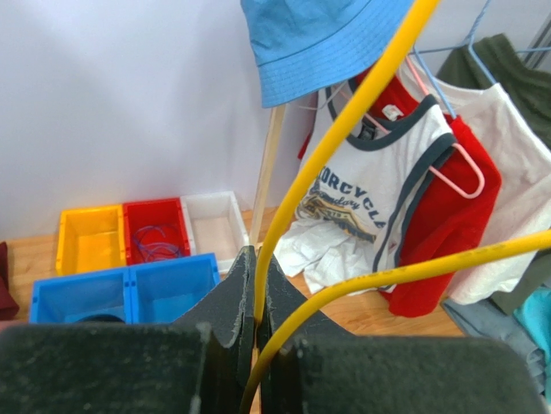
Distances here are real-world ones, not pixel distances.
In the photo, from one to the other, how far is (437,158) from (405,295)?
0.25m

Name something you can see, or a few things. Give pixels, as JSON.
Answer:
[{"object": "yellow cable", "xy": [335, 129]}]

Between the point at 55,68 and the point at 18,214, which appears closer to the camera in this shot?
the point at 55,68

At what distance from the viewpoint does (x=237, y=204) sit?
0.83 m

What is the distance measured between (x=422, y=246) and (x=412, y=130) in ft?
0.55

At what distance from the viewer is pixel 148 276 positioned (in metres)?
0.66

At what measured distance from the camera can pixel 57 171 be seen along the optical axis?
2.236ft

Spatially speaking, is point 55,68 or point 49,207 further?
point 49,207

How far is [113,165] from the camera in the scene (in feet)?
2.33

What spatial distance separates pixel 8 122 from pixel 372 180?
0.60 meters

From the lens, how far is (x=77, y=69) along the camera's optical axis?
567 mm

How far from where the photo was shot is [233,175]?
2.707ft

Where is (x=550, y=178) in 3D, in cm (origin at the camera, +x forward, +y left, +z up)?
(46.3, -33.3, 3.4)

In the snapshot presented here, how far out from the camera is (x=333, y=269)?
78.6 centimetres

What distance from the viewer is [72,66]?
56.1 centimetres

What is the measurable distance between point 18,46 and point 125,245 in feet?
1.21

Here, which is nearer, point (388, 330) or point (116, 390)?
point (116, 390)

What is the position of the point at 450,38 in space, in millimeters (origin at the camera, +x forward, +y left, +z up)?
(722, -332, 320)
